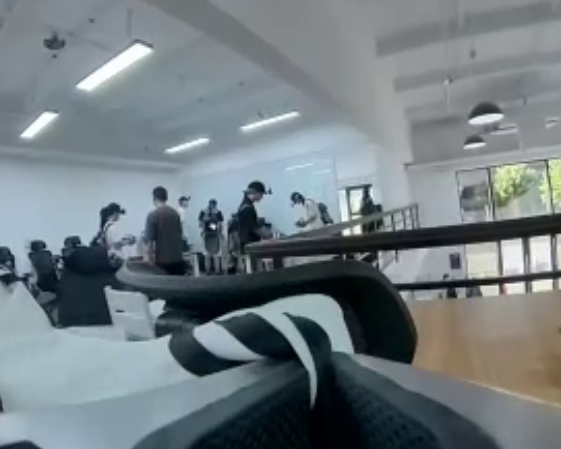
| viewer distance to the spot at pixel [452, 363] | 26 in |
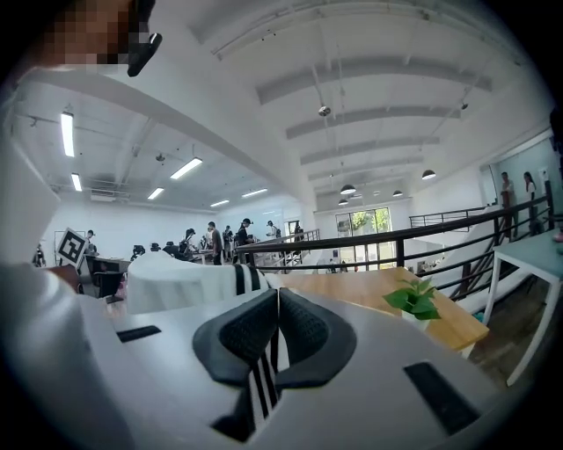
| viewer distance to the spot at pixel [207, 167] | 165 in |
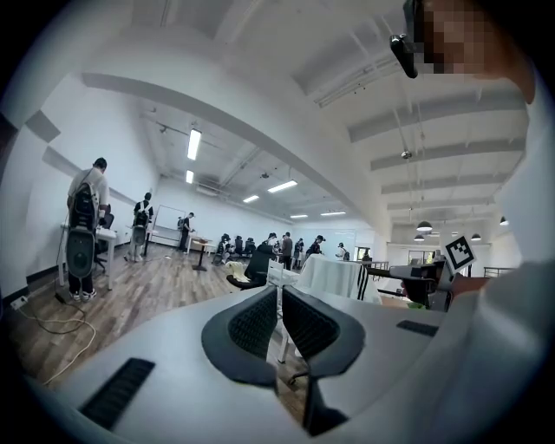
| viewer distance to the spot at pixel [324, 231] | 240 in |
